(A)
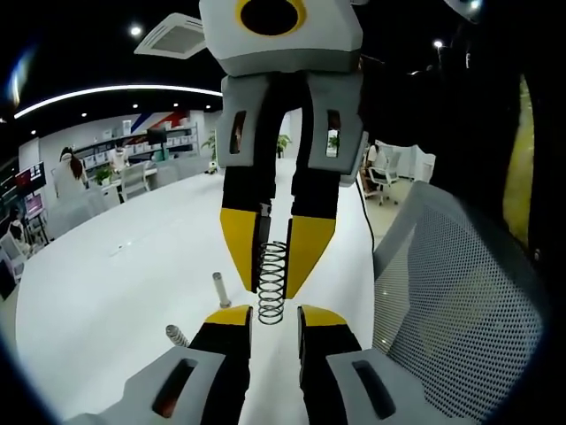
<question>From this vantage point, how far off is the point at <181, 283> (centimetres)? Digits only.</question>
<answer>27.5</answer>
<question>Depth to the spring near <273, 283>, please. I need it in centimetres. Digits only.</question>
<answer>9.8</answer>
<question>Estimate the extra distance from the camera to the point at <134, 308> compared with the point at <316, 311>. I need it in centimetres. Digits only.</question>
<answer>11.5</answer>
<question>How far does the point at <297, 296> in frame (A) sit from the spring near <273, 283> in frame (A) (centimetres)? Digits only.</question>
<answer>17.4</answer>
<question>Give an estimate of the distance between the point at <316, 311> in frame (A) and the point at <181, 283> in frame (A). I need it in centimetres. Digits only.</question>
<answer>26.7</answer>
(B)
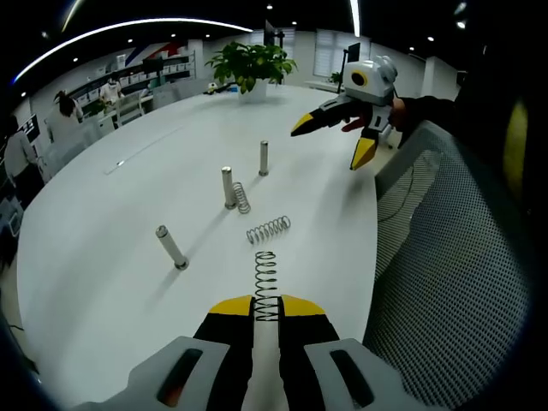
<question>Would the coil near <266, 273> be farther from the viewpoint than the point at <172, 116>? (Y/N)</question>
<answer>N</answer>
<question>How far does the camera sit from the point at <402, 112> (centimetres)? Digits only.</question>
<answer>21.7</answer>
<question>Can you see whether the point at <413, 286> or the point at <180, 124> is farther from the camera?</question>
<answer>point at <180, 124></answer>
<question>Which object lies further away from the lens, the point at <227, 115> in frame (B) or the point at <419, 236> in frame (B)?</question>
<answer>point at <227, 115> in frame (B)</answer>
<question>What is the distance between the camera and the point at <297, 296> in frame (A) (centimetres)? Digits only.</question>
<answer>25.2</answer>
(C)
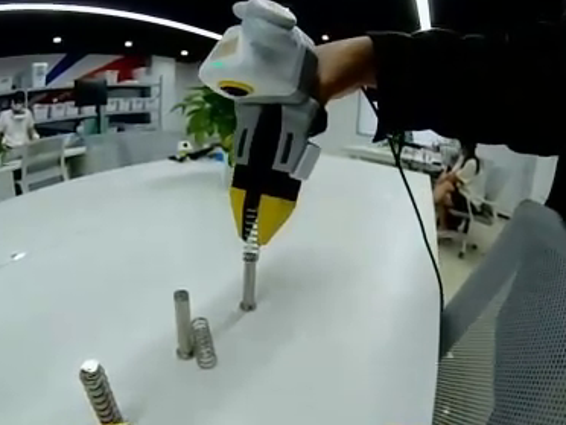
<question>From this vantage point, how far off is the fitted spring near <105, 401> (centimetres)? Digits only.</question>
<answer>14.2</answer>
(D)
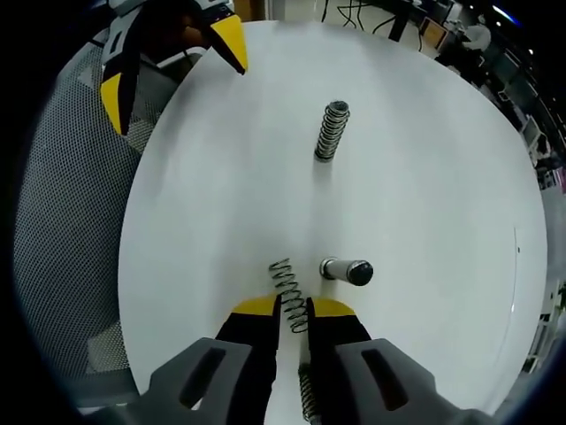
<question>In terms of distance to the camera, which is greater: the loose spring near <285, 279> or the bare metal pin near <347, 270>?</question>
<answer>loose spring</answer>
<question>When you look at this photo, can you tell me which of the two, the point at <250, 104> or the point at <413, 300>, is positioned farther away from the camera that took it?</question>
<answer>point at <250, 104></answer>
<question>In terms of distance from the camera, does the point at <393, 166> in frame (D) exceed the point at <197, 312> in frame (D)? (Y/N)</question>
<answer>Y</answer>
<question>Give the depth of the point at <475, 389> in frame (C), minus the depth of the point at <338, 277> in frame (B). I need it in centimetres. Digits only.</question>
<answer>2.7</answer>
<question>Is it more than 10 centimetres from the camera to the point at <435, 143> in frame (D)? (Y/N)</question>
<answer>Y</answer>
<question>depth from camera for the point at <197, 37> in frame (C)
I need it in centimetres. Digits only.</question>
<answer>557.6</answer>
